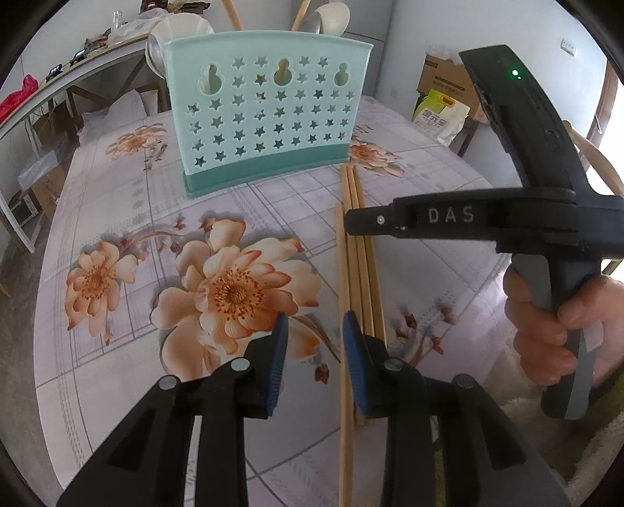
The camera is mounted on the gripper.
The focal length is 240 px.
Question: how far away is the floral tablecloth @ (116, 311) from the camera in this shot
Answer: 0.122 m

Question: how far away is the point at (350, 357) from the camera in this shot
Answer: 0.092 m

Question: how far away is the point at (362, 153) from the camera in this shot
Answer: 0.284 m

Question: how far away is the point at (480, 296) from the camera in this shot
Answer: 0.162 m

